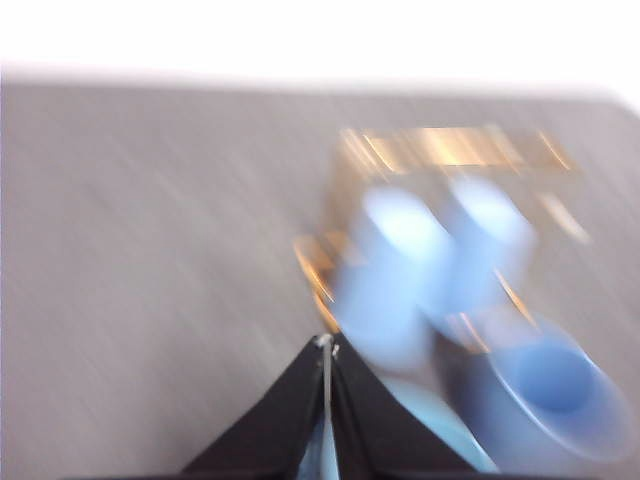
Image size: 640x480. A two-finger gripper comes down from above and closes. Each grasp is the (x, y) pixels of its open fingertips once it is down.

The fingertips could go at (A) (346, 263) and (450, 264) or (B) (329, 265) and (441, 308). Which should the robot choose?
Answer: A

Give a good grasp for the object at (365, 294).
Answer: [[343, 240], [447, 284]]

